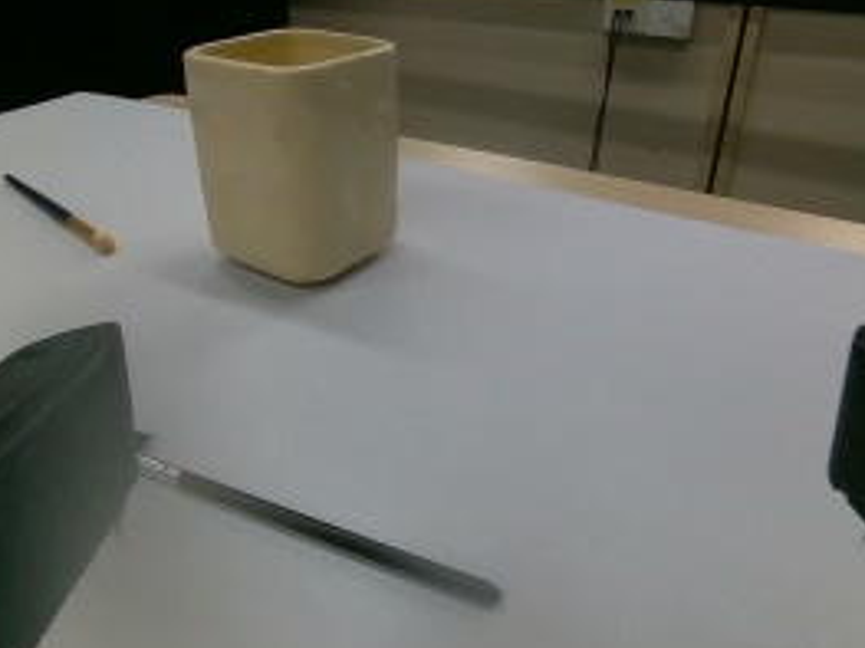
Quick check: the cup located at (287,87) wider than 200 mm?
Nope

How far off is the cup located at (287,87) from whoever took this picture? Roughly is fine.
The camera is 0.31 m from the cup located at (287,87).

